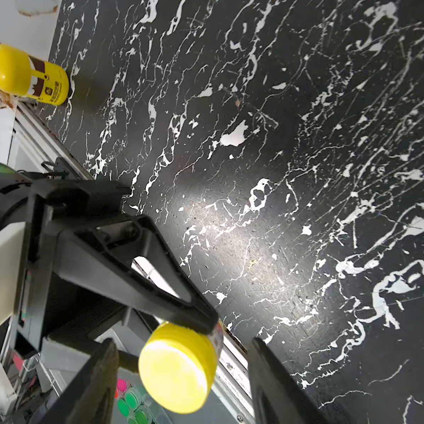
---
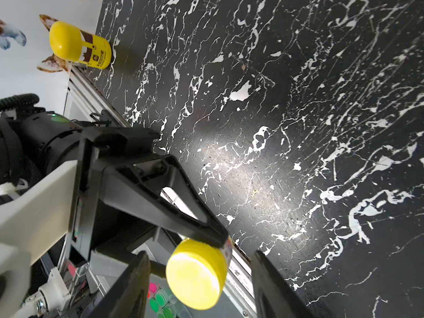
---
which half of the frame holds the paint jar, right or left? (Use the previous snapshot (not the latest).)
Left.
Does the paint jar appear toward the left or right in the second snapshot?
Left.
